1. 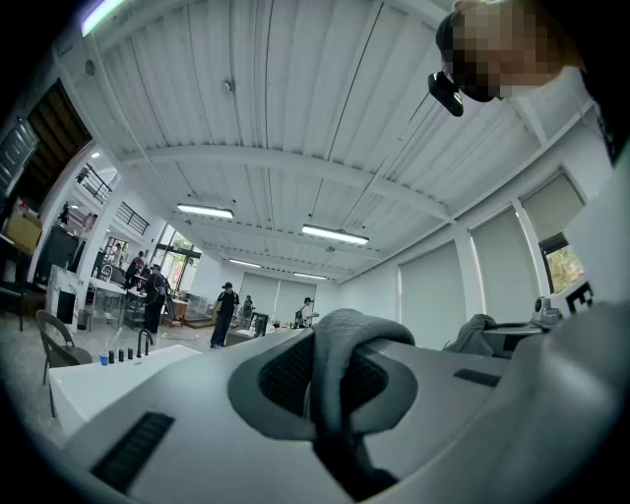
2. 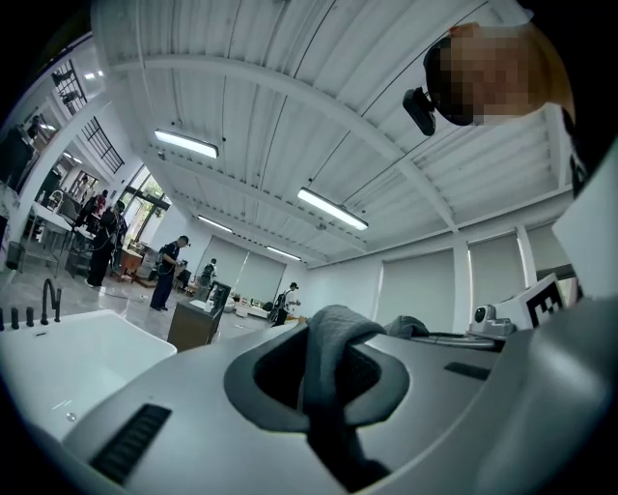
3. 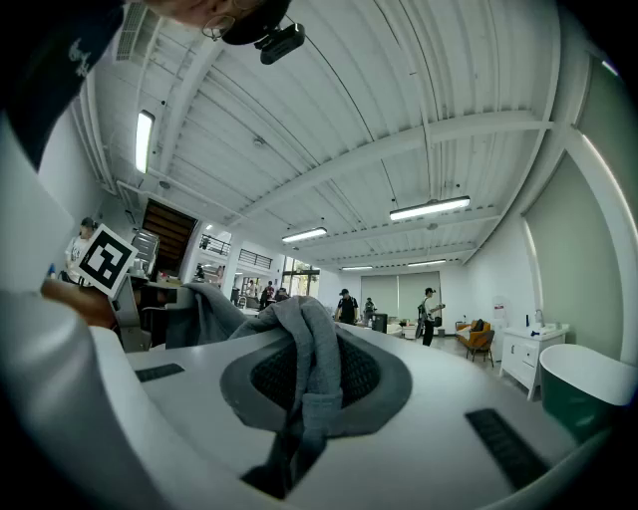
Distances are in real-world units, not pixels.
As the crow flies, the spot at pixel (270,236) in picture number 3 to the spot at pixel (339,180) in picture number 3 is 2.90 metres.
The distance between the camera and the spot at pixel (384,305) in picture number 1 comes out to 3.34 metres.
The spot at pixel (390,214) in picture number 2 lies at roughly 2.23 metres from the camera.
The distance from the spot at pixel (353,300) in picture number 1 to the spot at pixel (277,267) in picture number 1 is 2.76 metres.
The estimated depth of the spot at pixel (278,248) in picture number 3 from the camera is 4.47 metres.
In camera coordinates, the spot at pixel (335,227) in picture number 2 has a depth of 3.04 metres.
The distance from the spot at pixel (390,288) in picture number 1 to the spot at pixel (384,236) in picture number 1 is 1.28 metres.
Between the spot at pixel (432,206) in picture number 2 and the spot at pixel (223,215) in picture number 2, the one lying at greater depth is the spot at pixel (223,215) in picture number 2.
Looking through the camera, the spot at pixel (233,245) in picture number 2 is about 4.61 metres away.
